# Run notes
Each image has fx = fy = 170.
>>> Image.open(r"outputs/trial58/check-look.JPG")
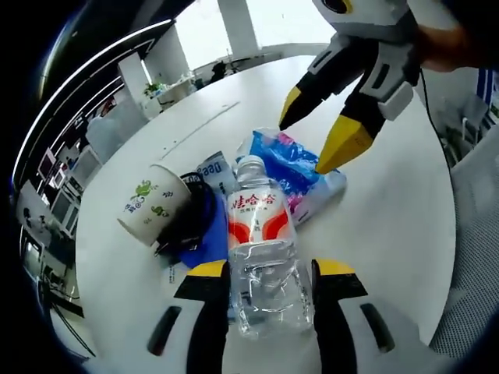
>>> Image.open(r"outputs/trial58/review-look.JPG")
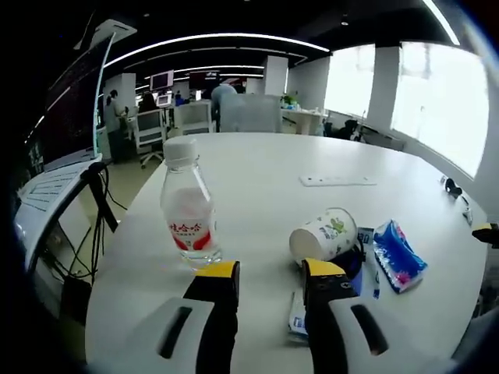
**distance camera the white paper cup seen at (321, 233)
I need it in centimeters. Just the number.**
17.6

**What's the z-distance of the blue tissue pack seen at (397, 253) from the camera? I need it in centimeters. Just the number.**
21.0

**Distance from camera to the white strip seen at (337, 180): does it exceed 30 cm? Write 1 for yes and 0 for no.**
1

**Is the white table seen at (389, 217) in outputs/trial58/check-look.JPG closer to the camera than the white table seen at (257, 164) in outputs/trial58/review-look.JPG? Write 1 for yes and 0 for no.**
1

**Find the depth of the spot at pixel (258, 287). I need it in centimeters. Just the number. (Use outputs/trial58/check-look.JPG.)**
8.4

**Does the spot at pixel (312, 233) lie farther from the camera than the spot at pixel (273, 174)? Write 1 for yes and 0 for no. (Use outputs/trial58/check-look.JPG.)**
0

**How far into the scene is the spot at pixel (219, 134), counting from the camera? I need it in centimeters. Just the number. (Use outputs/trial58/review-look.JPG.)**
85.8

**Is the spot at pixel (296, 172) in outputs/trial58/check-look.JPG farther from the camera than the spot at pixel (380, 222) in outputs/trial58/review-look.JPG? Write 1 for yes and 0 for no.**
0

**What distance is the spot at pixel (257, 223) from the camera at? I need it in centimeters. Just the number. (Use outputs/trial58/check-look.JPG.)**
11.1

